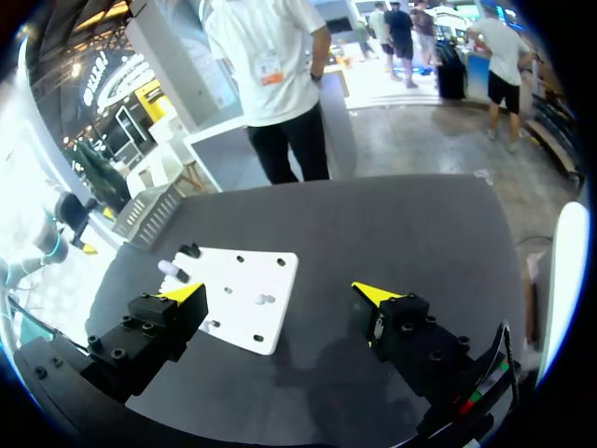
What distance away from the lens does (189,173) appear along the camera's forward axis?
215.8cm

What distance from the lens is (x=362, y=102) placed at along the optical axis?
84.64 inches

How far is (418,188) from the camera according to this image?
11.43 inches

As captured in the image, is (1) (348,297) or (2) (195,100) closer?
(1) (348,297)

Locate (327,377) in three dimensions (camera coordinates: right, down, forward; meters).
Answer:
(0.048, 0.187, 0.173)

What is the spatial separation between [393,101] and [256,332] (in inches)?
112.01

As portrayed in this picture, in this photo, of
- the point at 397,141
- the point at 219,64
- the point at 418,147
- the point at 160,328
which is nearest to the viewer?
the point at 160,328

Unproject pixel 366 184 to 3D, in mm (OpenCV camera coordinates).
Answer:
(149, -64, 348)

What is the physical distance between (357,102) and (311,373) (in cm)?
278.4

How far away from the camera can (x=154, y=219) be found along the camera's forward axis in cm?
50.3

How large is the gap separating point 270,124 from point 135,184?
58.38 inches

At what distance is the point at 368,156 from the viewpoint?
153.2 cm

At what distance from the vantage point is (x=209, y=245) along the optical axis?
1.319 feet

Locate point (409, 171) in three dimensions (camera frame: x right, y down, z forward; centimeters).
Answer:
(91.3, -35.1, 124.9)

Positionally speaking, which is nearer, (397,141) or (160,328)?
(160,328)

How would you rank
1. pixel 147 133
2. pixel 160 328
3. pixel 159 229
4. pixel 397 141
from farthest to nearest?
1. pixel 147 133
2. pixel 397 141
3. pixel 159 229
4. pixel 160 328

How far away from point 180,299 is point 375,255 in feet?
0.82

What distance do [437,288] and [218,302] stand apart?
32.7 cm

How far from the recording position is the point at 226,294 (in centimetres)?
29.9

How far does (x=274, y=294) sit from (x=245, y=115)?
0.80 metres

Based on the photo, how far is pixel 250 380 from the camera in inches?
7.72

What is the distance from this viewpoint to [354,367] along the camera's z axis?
0.560 ft

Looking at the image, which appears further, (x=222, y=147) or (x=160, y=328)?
(x=222, y=147)
